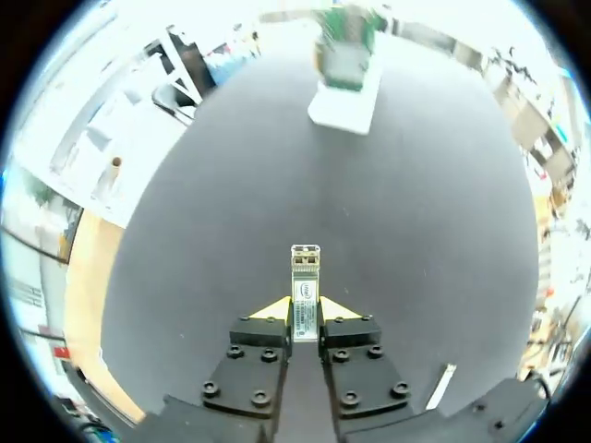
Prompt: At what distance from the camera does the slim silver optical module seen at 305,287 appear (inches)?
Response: 4.1

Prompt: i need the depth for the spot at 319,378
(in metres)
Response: 0.138

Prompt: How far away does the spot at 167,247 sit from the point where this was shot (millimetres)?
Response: 195

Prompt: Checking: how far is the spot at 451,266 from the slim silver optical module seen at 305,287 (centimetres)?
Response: 16.8

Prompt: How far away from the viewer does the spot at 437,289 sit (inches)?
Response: 6.2

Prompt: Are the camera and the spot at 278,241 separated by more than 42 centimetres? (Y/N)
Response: N

